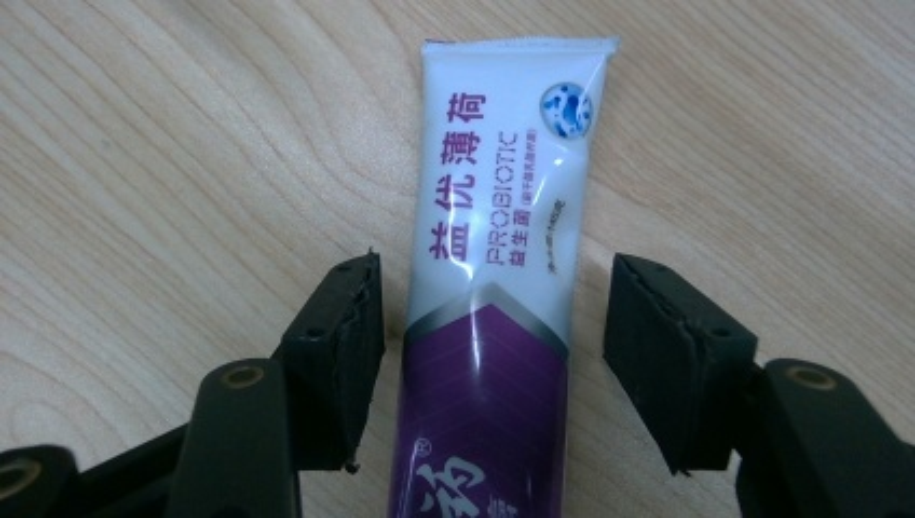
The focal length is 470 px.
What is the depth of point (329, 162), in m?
0.117
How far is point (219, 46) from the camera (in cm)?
12.2
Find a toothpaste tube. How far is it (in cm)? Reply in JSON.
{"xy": [512, 89], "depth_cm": 10.3}
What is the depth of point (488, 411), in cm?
9.0
